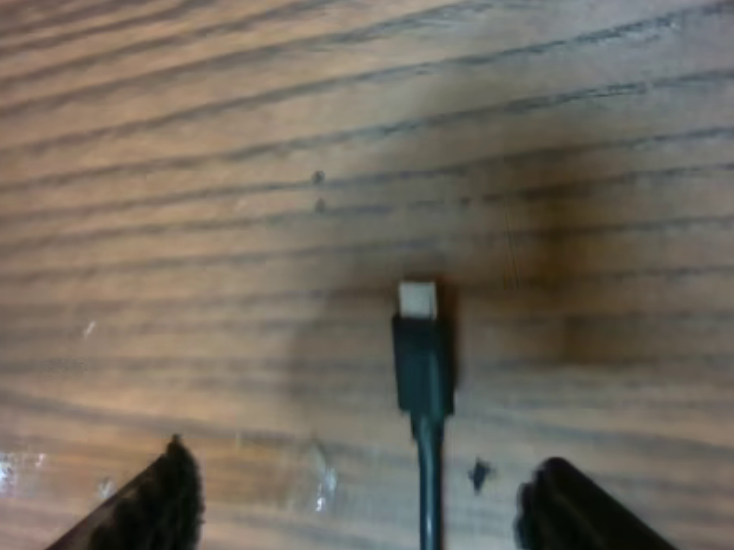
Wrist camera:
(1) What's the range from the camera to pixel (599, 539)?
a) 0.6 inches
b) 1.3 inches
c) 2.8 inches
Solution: c) 2.8 inches
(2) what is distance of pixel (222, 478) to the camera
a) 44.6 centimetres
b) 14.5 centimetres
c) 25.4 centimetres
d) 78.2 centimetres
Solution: b) 14.5 centimetres
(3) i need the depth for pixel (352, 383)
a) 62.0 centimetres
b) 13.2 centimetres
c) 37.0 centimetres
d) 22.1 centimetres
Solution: b) 13.2 centimetres
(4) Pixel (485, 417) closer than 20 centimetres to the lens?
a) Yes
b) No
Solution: a) Yes
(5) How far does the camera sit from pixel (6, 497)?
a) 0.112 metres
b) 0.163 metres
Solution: b) 0.163 metres
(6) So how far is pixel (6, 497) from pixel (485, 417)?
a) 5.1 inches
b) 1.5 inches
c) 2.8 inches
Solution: a) 5.1 inches
